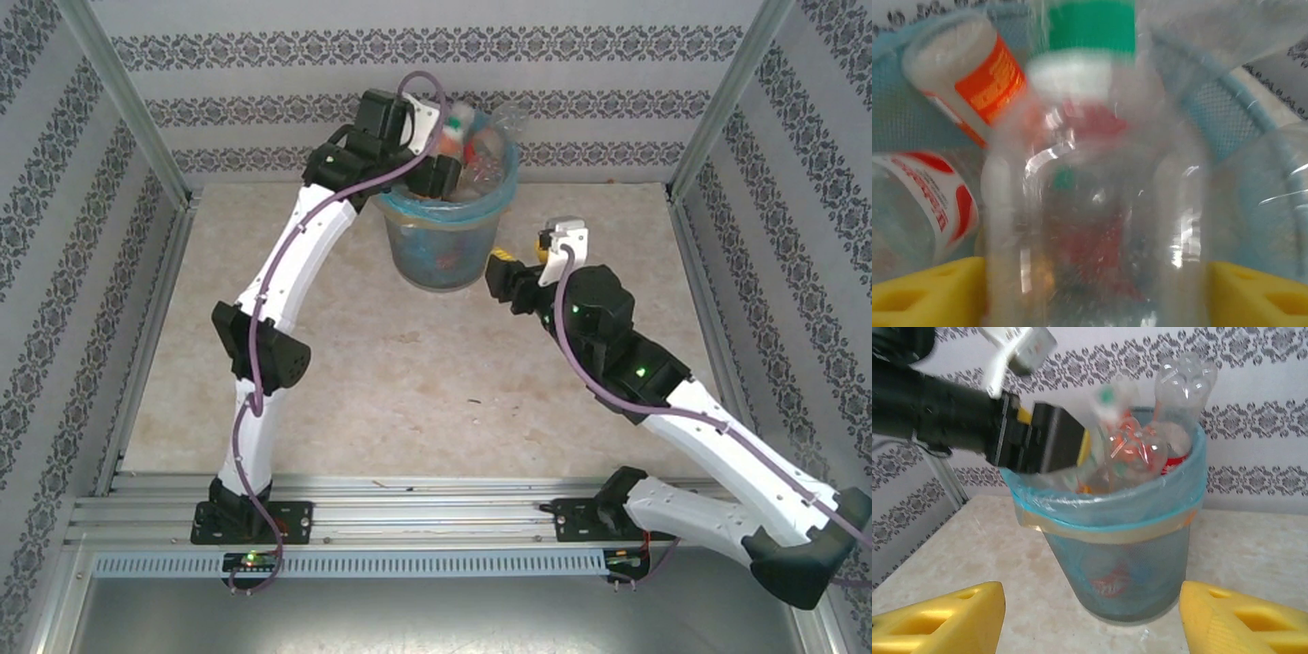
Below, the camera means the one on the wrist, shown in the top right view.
Between the orange label at <992, 83> and point <1233, 276>, the object deeper in the scene is the orange label at <992, 83>.
Measured point to point, the orange label at <992, 83> and point <916, 239> are 3.6 inches apart.
Point <1304, 36> sits 21.6 inches from the camera.
